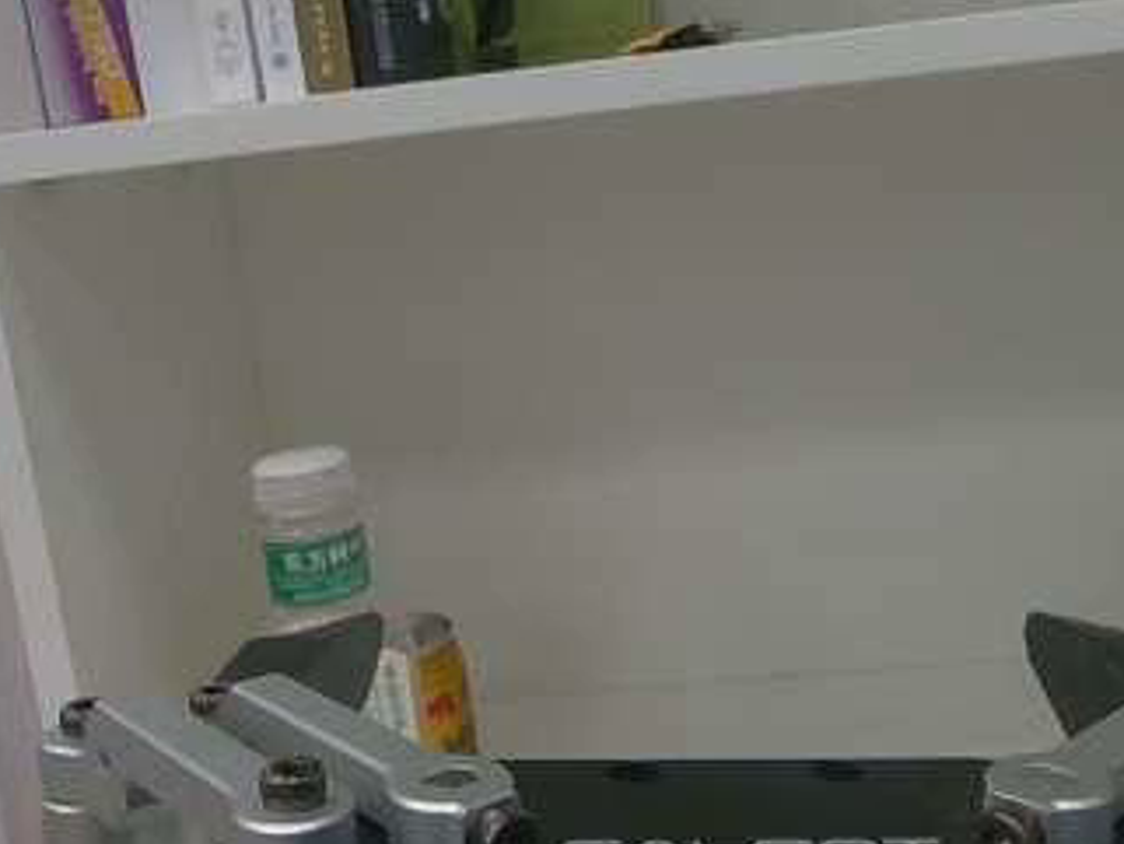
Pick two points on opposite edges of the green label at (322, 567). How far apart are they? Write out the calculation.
Actual size ≈ 4.0 cm
Edge pixels: (266, 577), (367, 561)
Apparent size = √((367 - 266)² + (577 - 561)²) = 102 px
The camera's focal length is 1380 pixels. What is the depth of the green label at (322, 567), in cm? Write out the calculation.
Depth = focal length · actual size / apparent size = 1380 · 4.0 / 102 = 54.1 cm
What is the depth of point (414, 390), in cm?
76.5
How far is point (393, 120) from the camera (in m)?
0.494
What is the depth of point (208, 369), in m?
0.704
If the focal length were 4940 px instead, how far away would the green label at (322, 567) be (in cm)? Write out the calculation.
Depth = focal length · actual size / apparent size = 4940 · 4.0 / 102 = 193.7 cm
